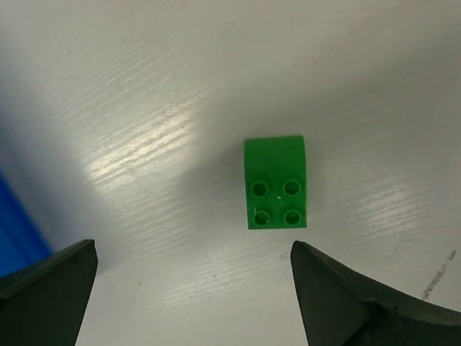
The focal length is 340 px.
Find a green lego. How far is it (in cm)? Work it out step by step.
Pixel: (274, 160)
Opposite edges: (274, 137), (276, 227)
Span in pixels = √((276 − 274)² + (227 − 137)²) = 90 px
Actual span ≈ 4.9 cm
Distance from the camera = focal length × actual span / span in pixels = 340 × 4.9 / 90 = 18.5 cm
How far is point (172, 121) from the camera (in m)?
0.197
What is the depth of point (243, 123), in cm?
19.0
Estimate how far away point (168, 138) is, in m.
0.200
